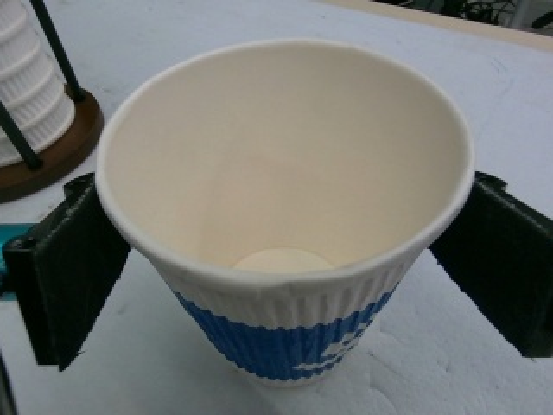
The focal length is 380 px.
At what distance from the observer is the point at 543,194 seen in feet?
0.605

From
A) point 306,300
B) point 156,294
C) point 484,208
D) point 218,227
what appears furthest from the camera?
point 156,294

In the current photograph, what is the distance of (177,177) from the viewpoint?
0.307 ft

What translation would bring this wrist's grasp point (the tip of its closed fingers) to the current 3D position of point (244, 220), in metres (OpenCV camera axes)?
(-0.011, -0.004, 0.009)

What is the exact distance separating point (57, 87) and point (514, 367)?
9.77 inches

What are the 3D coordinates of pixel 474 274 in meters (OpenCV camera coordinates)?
(0.043, 0.014, 0.085)

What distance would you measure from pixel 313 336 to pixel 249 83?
64 millimetres

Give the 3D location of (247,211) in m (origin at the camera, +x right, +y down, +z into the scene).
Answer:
(-0.009, 0.001, 0.120)

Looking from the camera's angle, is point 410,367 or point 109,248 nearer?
point 109,248

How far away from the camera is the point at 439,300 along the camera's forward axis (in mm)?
149

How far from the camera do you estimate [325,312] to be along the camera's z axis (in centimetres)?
6.2

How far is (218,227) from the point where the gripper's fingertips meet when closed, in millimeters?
18

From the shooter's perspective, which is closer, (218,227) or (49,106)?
(218,227)

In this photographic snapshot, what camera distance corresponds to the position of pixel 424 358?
134mm

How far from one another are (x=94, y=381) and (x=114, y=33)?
0.307m

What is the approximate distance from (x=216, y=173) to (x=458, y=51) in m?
0.254

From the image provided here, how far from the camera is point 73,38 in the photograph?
12.74 inches

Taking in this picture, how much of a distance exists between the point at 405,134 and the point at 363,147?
0.013m

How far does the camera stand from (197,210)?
103 millimetres

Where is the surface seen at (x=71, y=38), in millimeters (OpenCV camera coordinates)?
(-185, -152, 324)

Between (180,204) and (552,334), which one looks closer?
(552,334)

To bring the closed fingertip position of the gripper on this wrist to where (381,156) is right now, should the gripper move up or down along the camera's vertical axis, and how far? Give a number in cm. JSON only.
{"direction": "up", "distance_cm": 2.1}

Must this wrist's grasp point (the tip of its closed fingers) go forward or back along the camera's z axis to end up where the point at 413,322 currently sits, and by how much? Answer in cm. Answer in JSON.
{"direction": "forward", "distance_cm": 3.0}

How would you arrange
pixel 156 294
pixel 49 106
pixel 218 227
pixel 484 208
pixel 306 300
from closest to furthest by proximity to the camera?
1. pixel 306 300
2. pixel 484 208
3. pixel 218 227
4. pixel 156 294
5. pixel 49 106

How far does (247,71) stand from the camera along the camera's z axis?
0.096m

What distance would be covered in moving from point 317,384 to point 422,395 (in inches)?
1.34

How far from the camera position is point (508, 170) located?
0.643 feet
